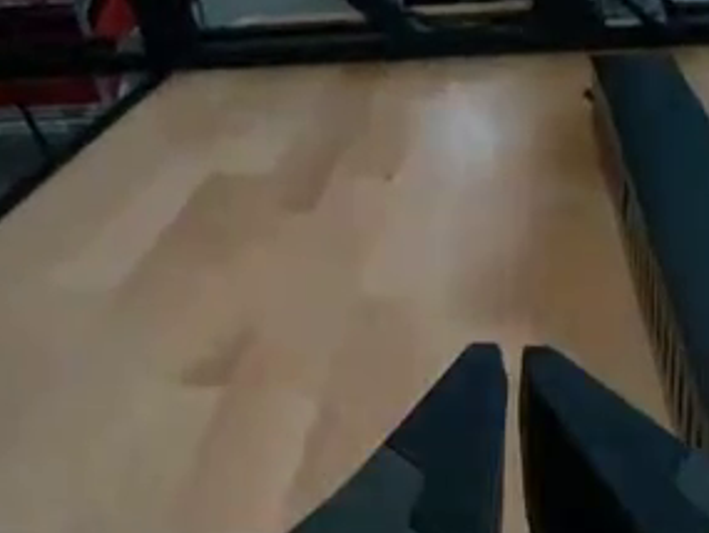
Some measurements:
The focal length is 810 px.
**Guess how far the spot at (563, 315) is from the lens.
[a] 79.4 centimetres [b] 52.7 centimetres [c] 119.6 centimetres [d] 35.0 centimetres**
[d] 35.0 centimetres

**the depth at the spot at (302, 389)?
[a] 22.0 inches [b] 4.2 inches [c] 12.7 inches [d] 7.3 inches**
[c] 12.7 inches

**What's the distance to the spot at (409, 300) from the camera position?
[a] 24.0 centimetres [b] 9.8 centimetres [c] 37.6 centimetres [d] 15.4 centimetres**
[c] 37.6 centimetres

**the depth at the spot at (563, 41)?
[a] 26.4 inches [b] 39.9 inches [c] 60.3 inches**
[a] 26.4 inches

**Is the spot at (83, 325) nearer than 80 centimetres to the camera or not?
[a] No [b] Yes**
[b] Yes

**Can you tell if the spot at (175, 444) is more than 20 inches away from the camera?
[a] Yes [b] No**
[b] No

